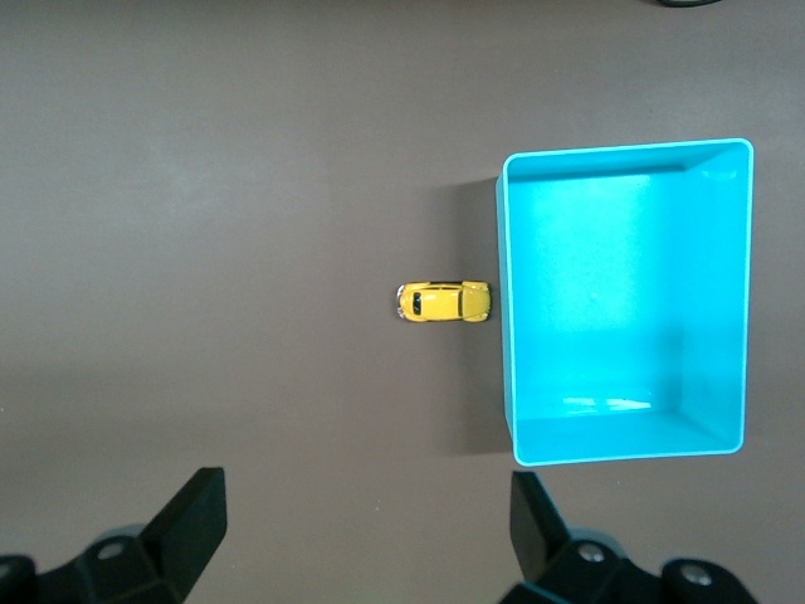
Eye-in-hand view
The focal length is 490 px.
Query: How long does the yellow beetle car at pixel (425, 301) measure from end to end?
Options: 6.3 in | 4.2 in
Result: 4.2 in
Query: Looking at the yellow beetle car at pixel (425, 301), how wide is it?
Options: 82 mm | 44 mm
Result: 44 mm
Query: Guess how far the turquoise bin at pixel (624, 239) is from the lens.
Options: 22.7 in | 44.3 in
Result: 22.7 in
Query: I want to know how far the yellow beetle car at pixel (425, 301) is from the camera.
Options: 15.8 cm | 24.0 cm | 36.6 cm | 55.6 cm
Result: 55.6 cm
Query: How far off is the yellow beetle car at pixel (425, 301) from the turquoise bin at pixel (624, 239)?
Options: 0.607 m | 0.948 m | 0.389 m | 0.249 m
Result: 0.249 m
